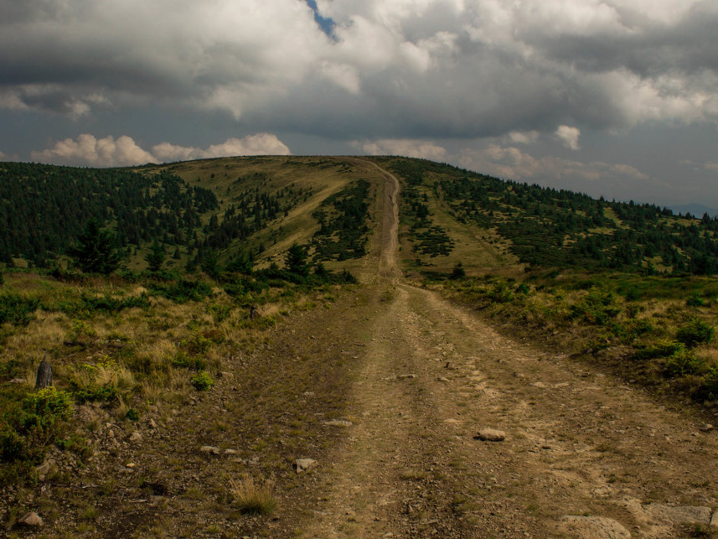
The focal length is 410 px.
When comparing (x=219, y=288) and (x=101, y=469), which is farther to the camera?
(x=219, y=288)

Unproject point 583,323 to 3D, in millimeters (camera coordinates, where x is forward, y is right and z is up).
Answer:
(18223, 9321, -2266)

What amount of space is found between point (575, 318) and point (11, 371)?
20.1 metres

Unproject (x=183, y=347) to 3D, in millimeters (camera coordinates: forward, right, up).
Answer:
(13804, -6114, -2712)

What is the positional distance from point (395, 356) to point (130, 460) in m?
10.1

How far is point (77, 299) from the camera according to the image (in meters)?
17.9

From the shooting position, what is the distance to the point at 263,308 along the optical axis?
23285mm

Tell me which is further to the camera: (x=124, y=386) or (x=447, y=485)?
(x=124, y=386)

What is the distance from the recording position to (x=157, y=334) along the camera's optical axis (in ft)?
49.0

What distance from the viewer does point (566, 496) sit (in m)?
6.68

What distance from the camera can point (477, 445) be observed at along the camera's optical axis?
849 cm

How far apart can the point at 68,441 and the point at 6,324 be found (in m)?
8.44

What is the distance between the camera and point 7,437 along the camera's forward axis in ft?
21.8

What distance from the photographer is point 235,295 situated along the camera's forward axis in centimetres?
2665

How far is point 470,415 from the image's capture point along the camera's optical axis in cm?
1011

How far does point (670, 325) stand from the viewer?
54.3 ft

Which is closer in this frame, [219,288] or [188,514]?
[188,514]

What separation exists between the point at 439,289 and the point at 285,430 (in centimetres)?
4002

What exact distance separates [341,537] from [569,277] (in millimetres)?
46991

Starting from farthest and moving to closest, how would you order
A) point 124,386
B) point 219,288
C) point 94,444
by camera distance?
point 219,288 > point 124,386 > point 94,444

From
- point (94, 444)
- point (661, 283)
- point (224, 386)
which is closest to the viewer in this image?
point (94, 444)

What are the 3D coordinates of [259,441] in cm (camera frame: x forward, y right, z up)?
(871, -216, -366)

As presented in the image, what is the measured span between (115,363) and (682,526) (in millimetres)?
12167
